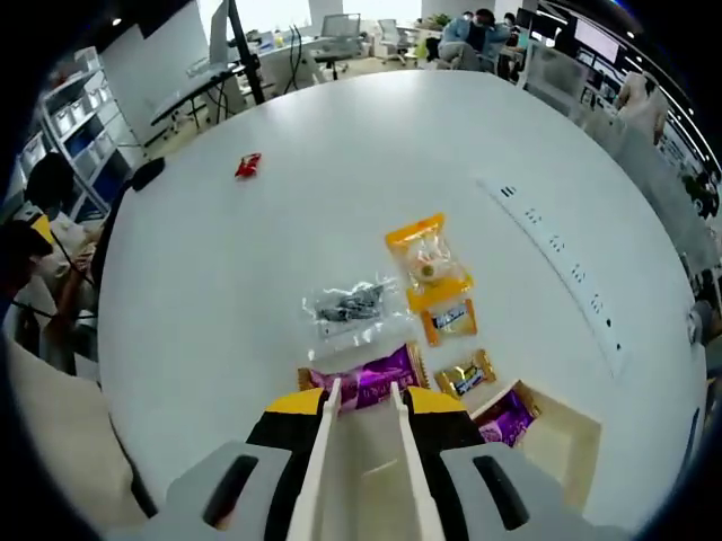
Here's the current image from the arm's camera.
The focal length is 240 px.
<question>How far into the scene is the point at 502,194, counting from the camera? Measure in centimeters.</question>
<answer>23.3</answer>
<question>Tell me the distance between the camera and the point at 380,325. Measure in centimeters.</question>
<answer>17.5</answer>
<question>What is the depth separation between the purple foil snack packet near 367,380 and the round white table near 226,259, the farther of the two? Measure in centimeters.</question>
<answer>5.8</answer>
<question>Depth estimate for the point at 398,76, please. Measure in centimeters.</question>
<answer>43.6</answer>
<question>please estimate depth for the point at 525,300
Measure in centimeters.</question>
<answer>17.7</answer>
